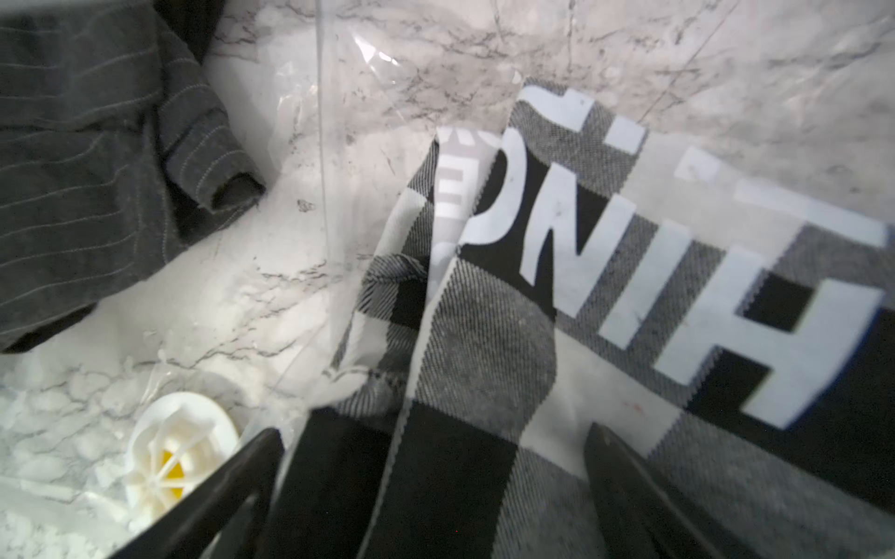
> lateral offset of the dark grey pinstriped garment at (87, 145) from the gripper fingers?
left 13.7 cm
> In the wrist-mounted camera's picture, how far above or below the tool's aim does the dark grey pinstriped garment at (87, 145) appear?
up 7.5 cm
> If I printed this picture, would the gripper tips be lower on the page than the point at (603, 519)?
no
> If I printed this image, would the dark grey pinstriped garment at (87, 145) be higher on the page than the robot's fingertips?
yes
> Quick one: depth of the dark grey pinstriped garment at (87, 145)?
12.1 cm
